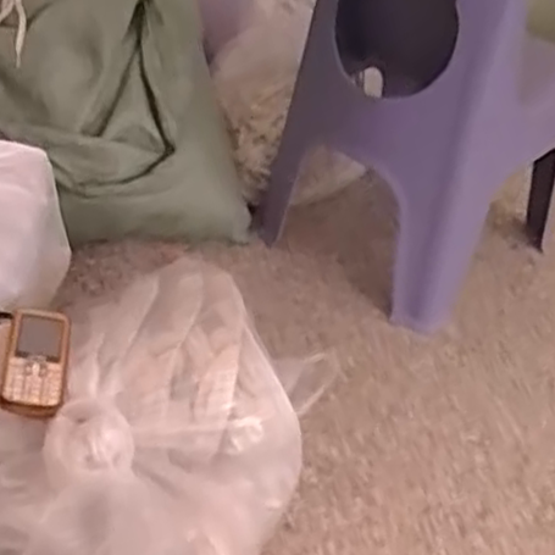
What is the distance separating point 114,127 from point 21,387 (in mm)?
473

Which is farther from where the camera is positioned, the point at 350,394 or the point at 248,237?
the point at 248,237

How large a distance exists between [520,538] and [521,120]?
0.51 meters

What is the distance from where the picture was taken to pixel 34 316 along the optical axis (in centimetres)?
85.0

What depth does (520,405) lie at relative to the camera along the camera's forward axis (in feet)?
3.90

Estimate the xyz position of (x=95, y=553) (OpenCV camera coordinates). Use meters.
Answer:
(-0.135, 0.204, 0.670)

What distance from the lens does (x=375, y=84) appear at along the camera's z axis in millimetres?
1345

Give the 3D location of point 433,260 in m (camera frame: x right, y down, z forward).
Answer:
(0.215, -0.024, 1.254)

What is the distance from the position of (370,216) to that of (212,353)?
699 millimetres

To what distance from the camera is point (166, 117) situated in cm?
117.6

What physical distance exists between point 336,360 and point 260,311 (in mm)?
147

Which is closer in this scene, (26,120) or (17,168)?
(17,168)

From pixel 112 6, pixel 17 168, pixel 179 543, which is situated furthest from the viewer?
pixel 112 6

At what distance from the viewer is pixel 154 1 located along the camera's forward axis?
44.90 inches

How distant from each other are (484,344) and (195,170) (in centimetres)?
47.5

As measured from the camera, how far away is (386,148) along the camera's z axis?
119.8 centimetres

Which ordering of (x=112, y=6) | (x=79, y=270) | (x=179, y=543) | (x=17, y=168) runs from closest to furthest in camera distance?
(x=179, y=543) < (x=17, y=168) < (x=112, y=6) < (x=79, y=270)

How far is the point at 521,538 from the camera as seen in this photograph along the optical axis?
103.7 centimetres

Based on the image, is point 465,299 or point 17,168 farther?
point 465,299

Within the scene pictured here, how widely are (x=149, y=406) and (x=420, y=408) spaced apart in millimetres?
446

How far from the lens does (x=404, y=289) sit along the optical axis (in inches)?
50.26

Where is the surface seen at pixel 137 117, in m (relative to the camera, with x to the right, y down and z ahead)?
(-0.185, -0.210, 1.163)

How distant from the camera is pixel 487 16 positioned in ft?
3.47
